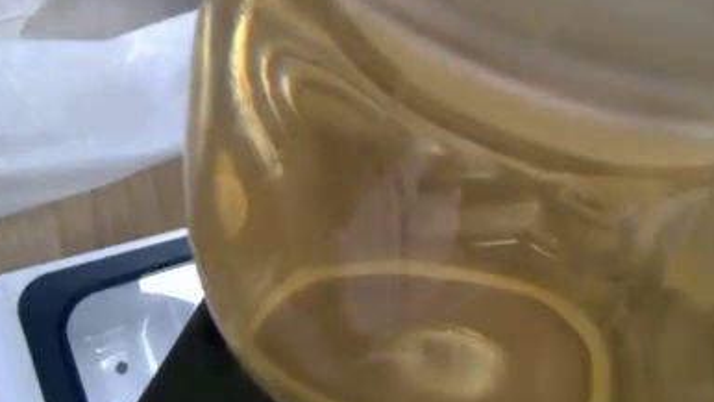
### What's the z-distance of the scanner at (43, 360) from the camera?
about 216 mm

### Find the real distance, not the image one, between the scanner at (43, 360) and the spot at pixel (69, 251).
about 81 mm

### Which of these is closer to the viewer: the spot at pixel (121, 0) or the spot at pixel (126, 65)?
the spot at pixel (126, 65)

